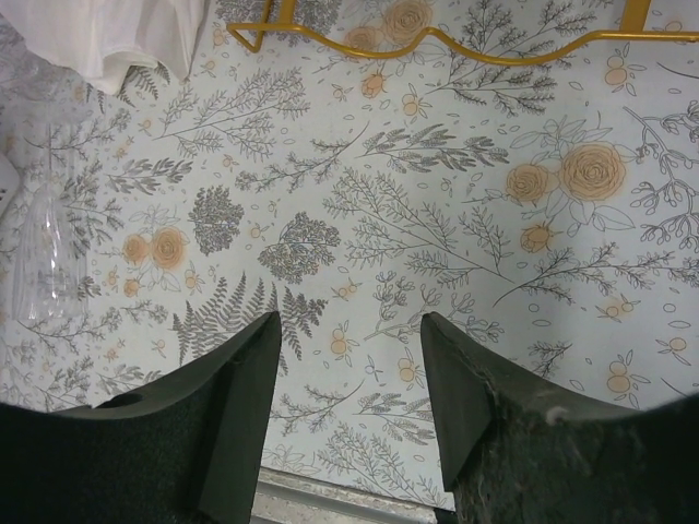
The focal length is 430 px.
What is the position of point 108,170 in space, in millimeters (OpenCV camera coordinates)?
(-251, -98, 434)

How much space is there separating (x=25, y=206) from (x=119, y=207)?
0.142 m

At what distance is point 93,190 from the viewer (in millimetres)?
440

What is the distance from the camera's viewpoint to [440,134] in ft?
1.049

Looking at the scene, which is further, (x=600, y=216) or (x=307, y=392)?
(x=307, y=392)

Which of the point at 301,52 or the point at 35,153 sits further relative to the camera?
the point at 35,153

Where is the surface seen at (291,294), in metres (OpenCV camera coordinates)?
(-0.052, 0.023, 0.356)

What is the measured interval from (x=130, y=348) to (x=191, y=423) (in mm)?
394

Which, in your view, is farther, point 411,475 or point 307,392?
point 307,392

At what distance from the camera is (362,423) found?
330 millimetres

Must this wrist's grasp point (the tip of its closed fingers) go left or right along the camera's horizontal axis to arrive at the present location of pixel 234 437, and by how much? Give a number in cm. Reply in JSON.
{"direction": "left", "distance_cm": 2.6}

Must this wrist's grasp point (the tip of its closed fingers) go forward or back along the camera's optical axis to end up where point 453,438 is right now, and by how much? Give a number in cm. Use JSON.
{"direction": "back", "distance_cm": 4.5}

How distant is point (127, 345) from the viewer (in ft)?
1.359

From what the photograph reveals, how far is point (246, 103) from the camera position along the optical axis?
1.248 feet

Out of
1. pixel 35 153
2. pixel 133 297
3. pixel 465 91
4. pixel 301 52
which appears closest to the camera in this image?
pixel 465 91

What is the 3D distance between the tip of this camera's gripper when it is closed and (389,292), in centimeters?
18.0

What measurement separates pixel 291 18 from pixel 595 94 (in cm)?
22.8

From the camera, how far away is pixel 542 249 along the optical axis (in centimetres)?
29.2

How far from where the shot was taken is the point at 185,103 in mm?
404

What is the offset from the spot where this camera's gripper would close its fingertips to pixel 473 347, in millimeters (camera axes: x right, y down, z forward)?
(31, 2, -41)

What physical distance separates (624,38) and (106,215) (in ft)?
1.502

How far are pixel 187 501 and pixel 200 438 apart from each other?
0.033 ft

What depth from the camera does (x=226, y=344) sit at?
0.111 meters

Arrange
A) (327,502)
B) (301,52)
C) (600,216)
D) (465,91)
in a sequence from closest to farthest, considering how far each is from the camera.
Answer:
(600,216), (465,91), (327,502), (301,52)

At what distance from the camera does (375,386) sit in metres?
0.328

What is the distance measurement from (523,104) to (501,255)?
0.109 metres

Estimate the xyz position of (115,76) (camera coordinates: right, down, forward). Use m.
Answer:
(-0.233, -0.186, 0.413)
